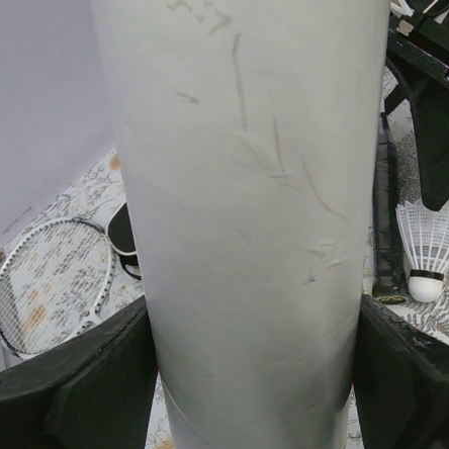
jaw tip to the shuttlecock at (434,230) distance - 0.236 m
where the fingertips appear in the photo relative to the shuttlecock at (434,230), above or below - below
